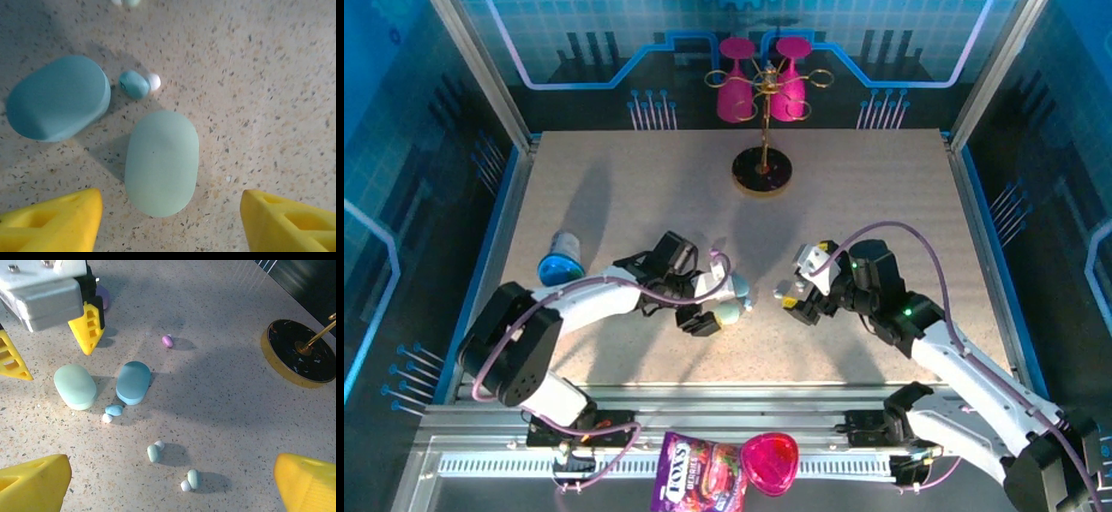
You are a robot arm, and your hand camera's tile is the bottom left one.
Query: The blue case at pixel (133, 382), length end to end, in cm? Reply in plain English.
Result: It measures roughly 6.1 cm.
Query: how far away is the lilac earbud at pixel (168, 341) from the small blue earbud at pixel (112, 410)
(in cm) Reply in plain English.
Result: Around 14.6 cm.
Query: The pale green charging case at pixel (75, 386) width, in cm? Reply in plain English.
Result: It's about 4.2 cm across.
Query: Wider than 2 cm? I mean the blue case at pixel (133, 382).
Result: yes
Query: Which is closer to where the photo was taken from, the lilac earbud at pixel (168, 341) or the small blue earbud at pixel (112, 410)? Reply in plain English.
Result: The closer one is the small blue earbud.
